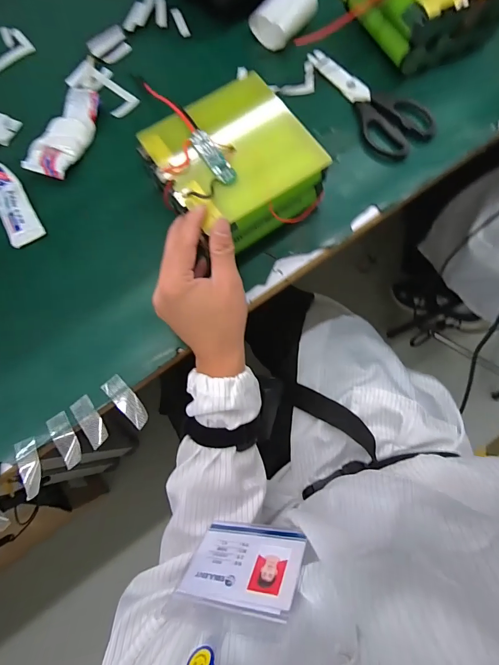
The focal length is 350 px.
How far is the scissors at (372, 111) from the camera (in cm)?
43.9
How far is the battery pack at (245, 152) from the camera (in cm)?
36.6
